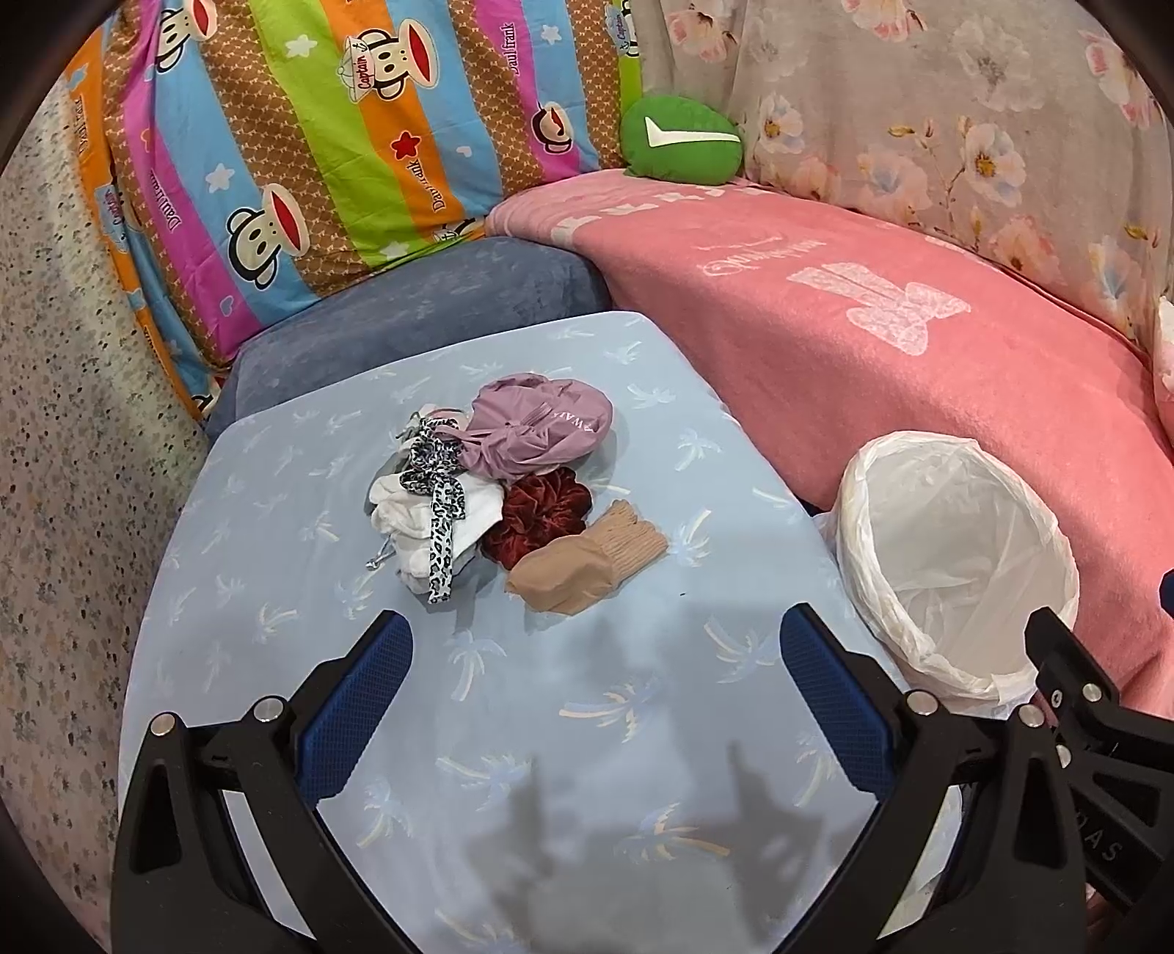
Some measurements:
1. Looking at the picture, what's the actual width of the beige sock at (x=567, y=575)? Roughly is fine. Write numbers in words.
four centimetres
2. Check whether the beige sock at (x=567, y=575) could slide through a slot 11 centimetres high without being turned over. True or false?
true
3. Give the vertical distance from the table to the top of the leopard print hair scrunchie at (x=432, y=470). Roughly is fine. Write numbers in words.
seven centimetres
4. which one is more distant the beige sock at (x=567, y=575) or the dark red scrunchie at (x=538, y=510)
the dark red scrunchie
